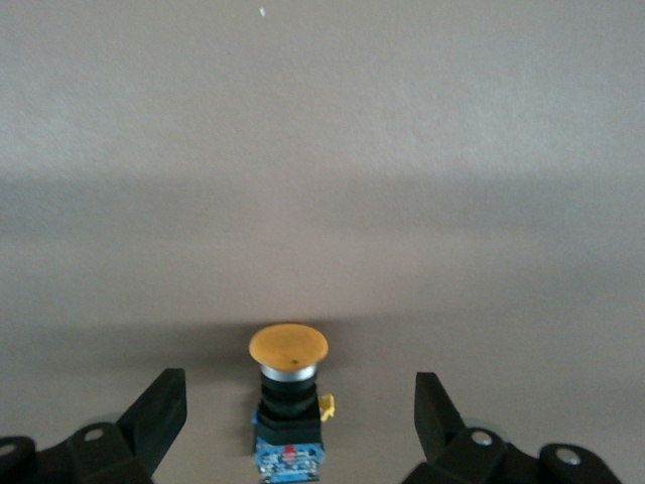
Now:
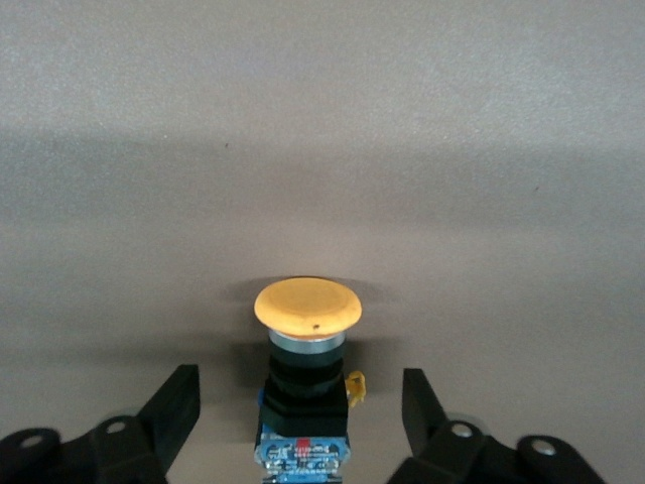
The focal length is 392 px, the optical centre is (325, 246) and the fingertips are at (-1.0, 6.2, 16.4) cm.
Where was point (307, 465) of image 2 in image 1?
[293, 467]
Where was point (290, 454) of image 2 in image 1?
[279, 459]
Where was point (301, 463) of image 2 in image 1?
[288, 465]
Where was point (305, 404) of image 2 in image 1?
[289, 419]
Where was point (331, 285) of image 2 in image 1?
[305, 330]
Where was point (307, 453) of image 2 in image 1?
[292, 457]
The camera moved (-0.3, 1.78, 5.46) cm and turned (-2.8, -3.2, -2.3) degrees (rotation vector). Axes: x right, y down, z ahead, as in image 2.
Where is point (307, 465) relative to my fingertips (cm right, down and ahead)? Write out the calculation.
In image 1: (293, 467)
Lens distortion: small
With the camera's turn undone = (293, 467) rotated by (2.8, 3.2, 2.3) degrees = (307, 441)
Shift in y = 441 - 465 = -24 px
Pixels from centre = 441 - 246 = 195 px
Depth = (focal length * move down - pixels from centre * move ahead) / shift = (392 * 1.78 - 195 * 5.46) / (-24) = (697.76 - 1064.7) / (-24) = -366.94 / (-24) = 15.3 cm
Right of the camera = (x - centre x) * depth / focal length = (307 - 325) * 15.3 / 392 = -0.7 cm
Down from the camera = (y - centre y) * depth / focal length = (465 - 246) * 15.3 / 392 = 8.5 cm
Offset = (right, down, depth) - fingertips = (-0.7, 8.5, 15.3) - (-1.0, 6.2, 16.4) = (0.3, 2.3, -1.1) cm
Between the fingers? no
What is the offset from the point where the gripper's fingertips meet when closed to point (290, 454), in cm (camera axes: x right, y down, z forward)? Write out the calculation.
In image 1: (279, 459)
Lens distortion: small
With the camera's turn undone = (279, 459) rotated by (2.8, 3.2, 2.3) degrees = (294, 432)
Shift in y = 432 - 454 = -22 px
Pixels from centre = 432 - 246 = 186 px
Depth = (focal length * move down - pixels from centre * move ahead) / shift = (392 * 1.78 - 186 * 5.46) / (-22) = (697.76 - 1015.56) / (-22) = -317.8 / (-22) = 14.4 cm
Right of the camera = (x - centre x) * depth / focal length = (290 - 325) * 14.4 / 392 = -1.3 cm
Down from the camera = (y - centre y) * depth / focal length = (454 - 246) * 14.4 / 392 = 7.6 cm
Offset = (right, down, depth) - fingertips = (-1.3, 7.6, 14.4) - (-1.0, 6.2, 16.4) = (-0.3, 1.4, -2.0) cm
Between the fingers? maybe
